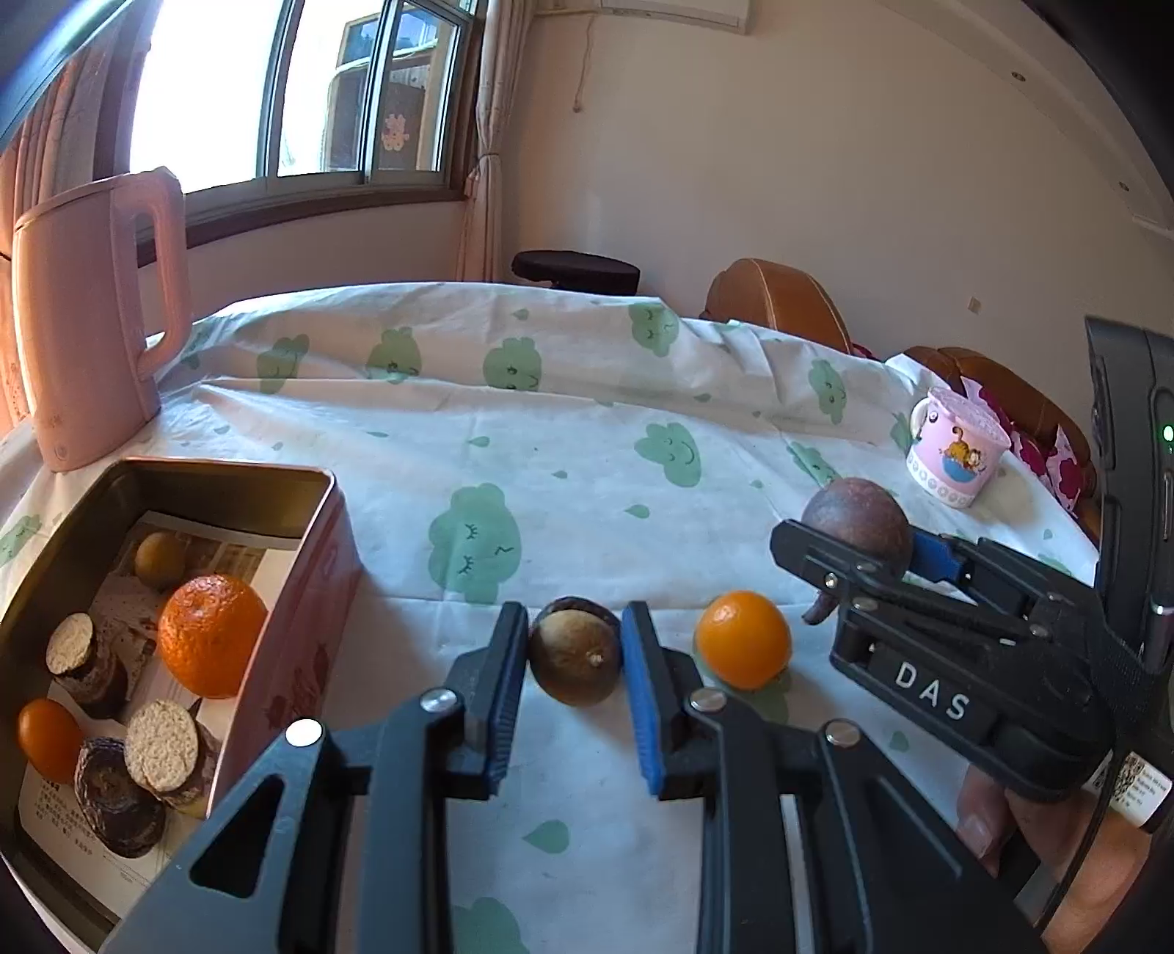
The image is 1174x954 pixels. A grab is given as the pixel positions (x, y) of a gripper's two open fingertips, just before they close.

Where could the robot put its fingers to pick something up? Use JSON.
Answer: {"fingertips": [[665, 591], [808, 710]]}

